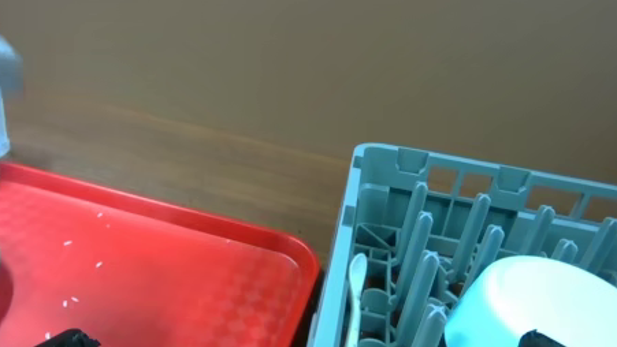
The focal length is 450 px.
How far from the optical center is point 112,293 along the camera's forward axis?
1.117 ft

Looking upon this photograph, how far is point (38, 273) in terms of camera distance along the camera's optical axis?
349mm

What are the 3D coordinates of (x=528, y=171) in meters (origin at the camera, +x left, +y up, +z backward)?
(-0.202, 0.002, -0.408)

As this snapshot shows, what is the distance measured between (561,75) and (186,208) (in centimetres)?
45.4

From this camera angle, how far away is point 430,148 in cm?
60.1

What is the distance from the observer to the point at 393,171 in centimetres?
42.4

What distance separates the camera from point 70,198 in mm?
453

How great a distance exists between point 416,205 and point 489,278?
0.396ft

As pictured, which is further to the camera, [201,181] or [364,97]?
[364,97]

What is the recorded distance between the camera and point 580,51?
0.507 meters

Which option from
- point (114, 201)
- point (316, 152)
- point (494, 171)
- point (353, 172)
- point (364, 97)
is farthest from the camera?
point (316, 152)

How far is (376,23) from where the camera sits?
1.839ft

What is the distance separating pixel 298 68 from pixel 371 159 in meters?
0.246

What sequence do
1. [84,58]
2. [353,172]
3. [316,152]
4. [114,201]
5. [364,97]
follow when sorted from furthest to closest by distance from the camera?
[84,58] > [316,152] > [364,97] > [114,201] > [353,172]

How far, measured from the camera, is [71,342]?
8.5 centimetres

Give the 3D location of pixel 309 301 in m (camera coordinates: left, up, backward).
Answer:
(-0.001, -0.103, -0.353)

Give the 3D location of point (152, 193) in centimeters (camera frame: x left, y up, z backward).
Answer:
(17.3, -2.2, -48.9)

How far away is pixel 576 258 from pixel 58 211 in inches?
19.11

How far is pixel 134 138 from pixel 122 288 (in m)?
0.320

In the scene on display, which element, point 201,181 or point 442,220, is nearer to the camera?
point 442,220

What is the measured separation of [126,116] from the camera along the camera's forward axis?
0.688m

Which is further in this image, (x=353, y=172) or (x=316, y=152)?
(x=316, y=152)

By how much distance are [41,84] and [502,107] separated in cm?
72.4
